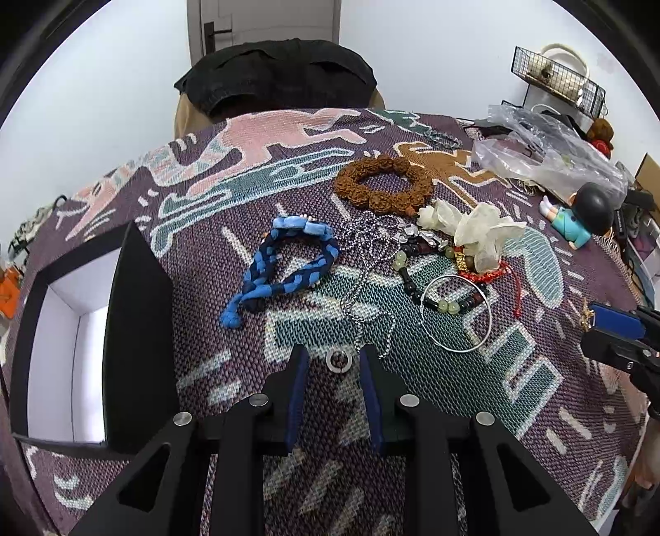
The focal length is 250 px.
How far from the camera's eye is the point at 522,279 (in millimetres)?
168

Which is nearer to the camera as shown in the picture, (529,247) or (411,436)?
(411,436)

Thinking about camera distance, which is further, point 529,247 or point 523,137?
point 523,137

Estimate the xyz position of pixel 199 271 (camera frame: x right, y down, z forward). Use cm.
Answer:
(-9.2, -1.0, 15.9)

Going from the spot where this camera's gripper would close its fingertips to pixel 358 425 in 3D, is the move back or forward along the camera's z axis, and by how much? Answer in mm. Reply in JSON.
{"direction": "back", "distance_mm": 22}

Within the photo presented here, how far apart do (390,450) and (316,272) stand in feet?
0.348

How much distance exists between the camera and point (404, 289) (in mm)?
154

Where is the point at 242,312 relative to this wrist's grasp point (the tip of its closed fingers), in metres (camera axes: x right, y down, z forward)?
(-0.052, -0.020, 0.010)

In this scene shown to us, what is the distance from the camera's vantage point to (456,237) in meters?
0.150

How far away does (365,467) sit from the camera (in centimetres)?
9.6

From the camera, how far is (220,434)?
0.206 feet

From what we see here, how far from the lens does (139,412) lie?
71 millimetres

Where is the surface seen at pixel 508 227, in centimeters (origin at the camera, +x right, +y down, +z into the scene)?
(11.4, -3.9, 13.3)

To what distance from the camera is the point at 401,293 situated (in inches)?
6.06

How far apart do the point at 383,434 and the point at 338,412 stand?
0.051 meters

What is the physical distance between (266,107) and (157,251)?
474 millimetres

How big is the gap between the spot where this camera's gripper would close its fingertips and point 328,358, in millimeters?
5

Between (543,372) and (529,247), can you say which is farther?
(529,247)

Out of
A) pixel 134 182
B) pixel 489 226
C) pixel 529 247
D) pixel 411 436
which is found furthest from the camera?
pixel 134 182

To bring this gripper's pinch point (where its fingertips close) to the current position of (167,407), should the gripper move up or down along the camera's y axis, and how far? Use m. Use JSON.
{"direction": "down", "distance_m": 0.024}

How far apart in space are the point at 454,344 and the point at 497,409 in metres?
0.049

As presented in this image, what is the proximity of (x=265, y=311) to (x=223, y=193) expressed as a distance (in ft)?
0.458

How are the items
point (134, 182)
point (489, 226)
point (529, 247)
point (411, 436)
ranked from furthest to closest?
point (134, 182), point (529, 247), point (489, 226), point (411, 436)

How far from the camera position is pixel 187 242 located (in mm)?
176

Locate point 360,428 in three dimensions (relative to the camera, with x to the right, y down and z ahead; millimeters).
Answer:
(13, 67, 108)

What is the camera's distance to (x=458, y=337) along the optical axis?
0.451 ft

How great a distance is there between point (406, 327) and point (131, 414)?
143 millimetres
